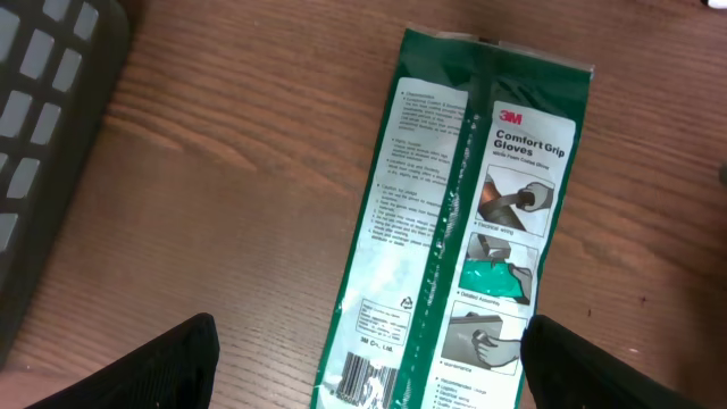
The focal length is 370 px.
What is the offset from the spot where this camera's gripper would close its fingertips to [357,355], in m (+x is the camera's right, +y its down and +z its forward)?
(-0.006, 0.067, 0.154)

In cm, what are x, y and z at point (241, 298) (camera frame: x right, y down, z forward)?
(-9.1, 6.8, 26.8)

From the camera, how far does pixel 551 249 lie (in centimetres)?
26.0

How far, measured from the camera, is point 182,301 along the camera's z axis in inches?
10.62

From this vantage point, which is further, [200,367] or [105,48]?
[105,48]

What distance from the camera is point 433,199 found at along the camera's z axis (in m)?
0.251

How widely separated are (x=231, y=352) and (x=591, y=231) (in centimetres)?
27.2

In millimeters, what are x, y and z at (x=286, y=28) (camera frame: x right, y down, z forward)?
(-61, -135, 281)

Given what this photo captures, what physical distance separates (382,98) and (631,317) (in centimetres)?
23.4

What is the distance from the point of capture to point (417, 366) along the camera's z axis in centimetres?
24.4

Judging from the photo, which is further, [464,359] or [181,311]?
[181,311]

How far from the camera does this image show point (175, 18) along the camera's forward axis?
0.286 m

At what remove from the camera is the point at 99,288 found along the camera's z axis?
273 mm

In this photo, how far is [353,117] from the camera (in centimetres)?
27.3

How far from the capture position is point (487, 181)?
9.85 inches

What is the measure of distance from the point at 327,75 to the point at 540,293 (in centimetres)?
22.1

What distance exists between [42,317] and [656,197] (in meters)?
0.457

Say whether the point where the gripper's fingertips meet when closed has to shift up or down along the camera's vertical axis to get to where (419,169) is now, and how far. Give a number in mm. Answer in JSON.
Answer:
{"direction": "up", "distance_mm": 58}

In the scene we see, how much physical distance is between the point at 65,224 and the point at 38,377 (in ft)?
0.374

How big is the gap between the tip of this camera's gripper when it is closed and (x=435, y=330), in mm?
164

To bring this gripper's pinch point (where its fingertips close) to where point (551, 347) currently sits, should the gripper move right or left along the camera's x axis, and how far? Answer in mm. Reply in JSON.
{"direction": "right", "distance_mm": 42}

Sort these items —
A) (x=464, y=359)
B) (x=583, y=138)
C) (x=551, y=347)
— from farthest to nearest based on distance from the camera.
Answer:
(x=583, y=138) > (x=464, y=359) > (x=551, y=347)

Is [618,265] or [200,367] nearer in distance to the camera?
[200,367]

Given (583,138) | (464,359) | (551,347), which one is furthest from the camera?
(583,138)

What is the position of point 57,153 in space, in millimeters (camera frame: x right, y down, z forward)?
(-207, -34, 243)

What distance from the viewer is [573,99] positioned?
0.262 m
